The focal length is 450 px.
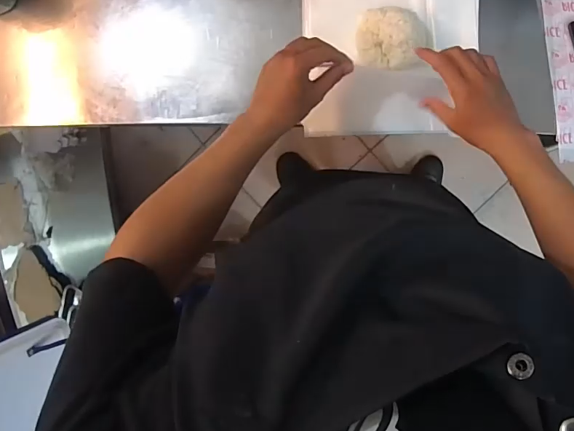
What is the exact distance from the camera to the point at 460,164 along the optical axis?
4.808 feet

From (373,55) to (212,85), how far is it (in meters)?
0.24

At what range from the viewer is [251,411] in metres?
0.20

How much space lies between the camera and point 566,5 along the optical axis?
0.55 meters

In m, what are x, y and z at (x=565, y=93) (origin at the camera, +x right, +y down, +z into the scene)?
(0.421, -0.183, 0.570)

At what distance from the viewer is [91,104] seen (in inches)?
26.52

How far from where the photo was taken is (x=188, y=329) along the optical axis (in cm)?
27.8

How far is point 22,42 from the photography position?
0.67 meters

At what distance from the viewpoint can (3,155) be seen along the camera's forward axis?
147.6 cm

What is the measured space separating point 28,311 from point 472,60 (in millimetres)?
1798

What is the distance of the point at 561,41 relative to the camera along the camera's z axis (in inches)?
22.22

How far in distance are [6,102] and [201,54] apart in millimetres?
406

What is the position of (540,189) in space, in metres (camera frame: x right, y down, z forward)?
(0.283, -0.026, 0.445)

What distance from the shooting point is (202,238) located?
1.451 ft

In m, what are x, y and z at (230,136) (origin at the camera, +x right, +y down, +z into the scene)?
(-0.061, -0.082, 0.469)

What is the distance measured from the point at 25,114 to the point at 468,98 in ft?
2.38
